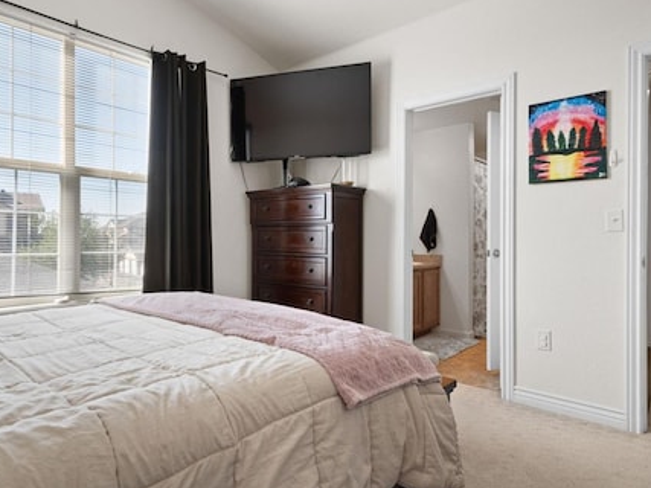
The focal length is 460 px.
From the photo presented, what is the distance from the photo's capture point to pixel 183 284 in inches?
130

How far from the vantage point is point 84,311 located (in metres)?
1.88

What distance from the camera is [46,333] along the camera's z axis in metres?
1.53

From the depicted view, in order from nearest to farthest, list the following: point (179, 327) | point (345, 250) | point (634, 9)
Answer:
point (179, 327), point (634, 9), point (345, 250)

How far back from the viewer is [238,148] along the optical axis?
3734 millimetres

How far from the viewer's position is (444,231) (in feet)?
16.2

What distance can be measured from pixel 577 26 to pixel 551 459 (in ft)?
7.49

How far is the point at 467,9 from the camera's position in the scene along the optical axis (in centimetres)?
303

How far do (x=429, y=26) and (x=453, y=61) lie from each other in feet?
1.12

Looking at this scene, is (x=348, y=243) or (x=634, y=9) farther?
(x=348, y=243)

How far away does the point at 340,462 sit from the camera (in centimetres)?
113

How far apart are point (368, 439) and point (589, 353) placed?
198 cm

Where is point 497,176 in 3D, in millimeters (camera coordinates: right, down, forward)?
(1284, -515, 3500)

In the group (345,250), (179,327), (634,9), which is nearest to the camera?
(179,327)

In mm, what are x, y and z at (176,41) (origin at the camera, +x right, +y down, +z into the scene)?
(-1134, -1533, 3380)

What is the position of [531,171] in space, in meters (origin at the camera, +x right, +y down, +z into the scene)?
(1.24, -0.44, 2.82)

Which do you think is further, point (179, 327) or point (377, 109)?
point (377, 109)

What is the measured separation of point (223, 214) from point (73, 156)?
1.17m

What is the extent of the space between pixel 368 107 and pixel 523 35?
1.10m

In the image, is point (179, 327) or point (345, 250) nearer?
point (179, 327)

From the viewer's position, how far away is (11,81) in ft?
8.65

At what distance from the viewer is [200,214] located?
3.40 metres

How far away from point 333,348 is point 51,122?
2.56 meters
